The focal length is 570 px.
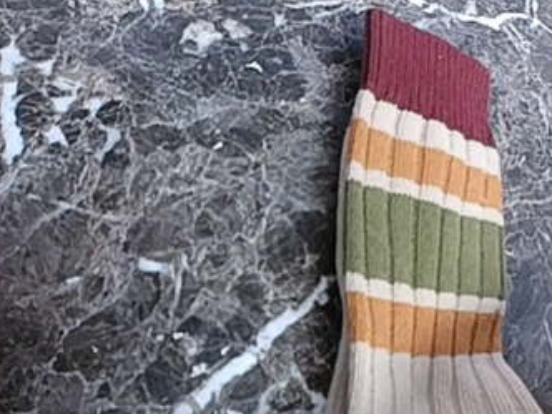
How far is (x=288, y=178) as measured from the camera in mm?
196

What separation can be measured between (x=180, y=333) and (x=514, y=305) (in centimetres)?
14.9

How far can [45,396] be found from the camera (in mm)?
143

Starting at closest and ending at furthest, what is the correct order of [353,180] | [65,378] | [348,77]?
[65,378], [353,180], [348,77]

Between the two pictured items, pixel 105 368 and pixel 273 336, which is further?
pixel 273 336

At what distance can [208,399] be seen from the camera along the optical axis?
163 millimetres

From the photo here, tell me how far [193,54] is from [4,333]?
110 mm

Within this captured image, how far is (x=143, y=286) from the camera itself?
16.4 centimetres

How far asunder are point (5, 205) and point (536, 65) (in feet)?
0.89

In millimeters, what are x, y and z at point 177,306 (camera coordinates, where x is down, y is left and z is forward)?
(30, 30, 167)

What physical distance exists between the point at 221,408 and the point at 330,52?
0.454ft

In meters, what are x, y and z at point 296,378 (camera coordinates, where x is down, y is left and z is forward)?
(0.055, -0.006, 0.178)

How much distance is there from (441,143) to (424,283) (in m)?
0.06

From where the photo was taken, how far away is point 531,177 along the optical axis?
0.26 m

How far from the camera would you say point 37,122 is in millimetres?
161

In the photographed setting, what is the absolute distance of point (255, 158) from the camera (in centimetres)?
19.2

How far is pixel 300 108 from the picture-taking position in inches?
8.10

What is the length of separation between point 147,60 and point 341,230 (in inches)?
3.38

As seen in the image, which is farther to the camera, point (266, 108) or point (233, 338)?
point (266, 108)

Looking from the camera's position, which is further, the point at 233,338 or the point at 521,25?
the point at 521,25

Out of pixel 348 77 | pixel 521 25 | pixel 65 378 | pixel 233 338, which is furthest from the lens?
pixel 521 25

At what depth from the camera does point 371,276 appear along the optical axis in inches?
7.28

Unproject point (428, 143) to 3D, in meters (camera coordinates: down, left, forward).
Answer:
(-0.024, -0.057, 0.208)
